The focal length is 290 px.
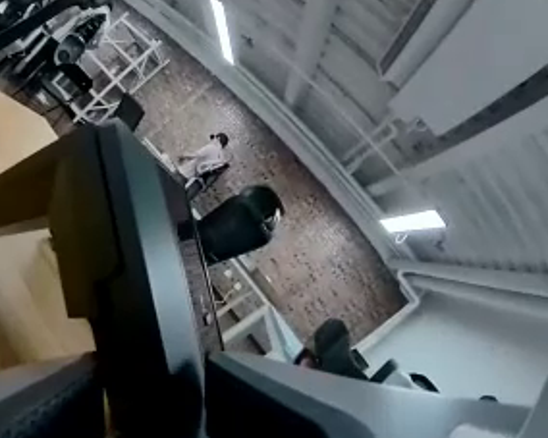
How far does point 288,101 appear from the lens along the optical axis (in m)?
4.004

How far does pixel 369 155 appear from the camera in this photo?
11.812 feet

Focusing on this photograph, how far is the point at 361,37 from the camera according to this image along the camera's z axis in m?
2.595

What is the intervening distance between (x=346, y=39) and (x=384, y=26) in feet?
1.751

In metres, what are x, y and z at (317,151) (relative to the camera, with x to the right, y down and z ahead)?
(0.616, -0.915, 4.156)

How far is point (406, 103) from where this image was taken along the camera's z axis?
2370 mm

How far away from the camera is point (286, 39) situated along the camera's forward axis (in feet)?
11.114

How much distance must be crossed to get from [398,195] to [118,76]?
4.424m

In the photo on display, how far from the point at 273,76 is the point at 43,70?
308.1 centimetres

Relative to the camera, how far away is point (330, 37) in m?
2.883

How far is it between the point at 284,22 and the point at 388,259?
11.041 ft

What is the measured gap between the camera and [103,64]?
3808 millimetres

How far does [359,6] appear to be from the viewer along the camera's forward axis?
2.299m

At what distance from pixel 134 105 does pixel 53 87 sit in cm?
105.4

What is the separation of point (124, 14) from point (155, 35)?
2.107ft

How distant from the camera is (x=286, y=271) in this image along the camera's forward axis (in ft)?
13.732

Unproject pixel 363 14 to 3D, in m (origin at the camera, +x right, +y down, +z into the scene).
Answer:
(0.894, -1.708, 2.350)

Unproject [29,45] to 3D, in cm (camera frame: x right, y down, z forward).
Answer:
(-270.1, -219.4, 229.9)
